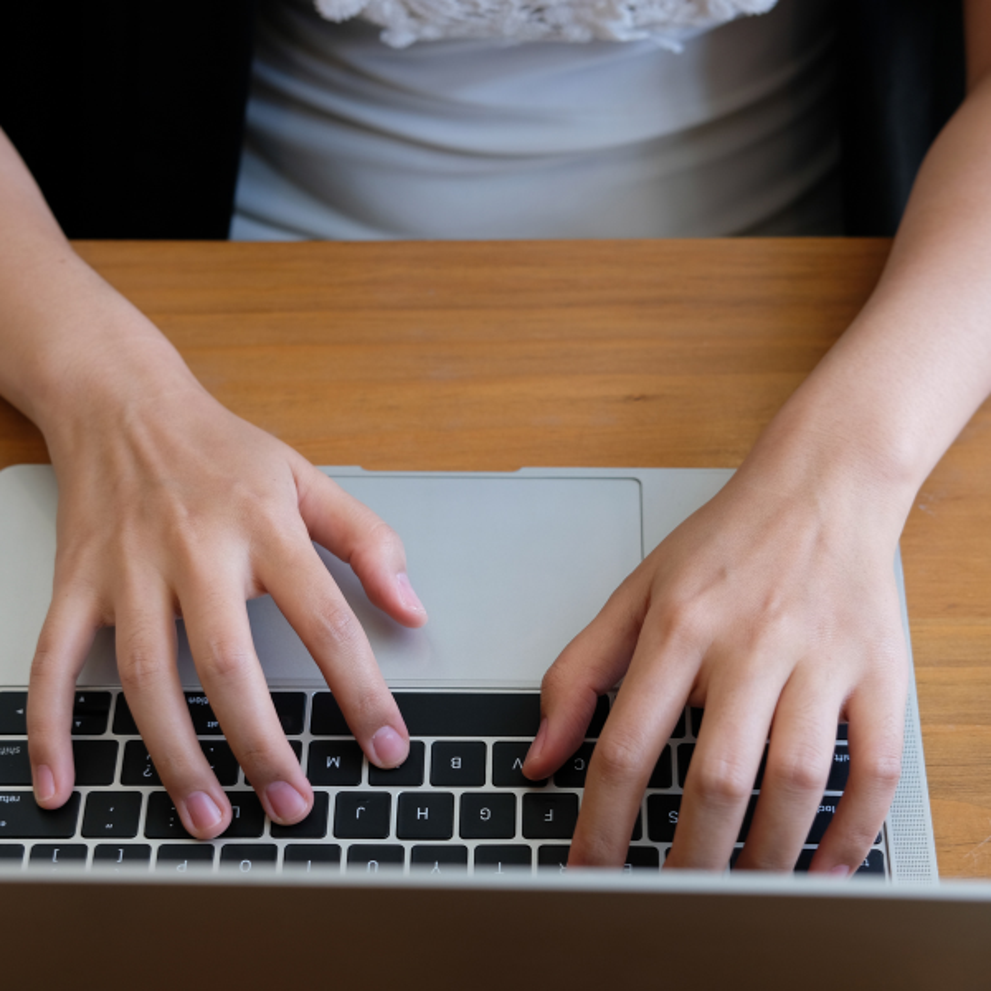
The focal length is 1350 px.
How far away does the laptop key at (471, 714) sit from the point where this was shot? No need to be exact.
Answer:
Estimated at 0.42 metres.
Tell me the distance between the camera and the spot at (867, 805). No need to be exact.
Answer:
Estimated at 0.38 metres.
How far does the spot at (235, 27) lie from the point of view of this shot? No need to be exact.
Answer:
Maybe 0.59 metres.
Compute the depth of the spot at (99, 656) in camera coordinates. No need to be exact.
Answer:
That's 0.43 metres.
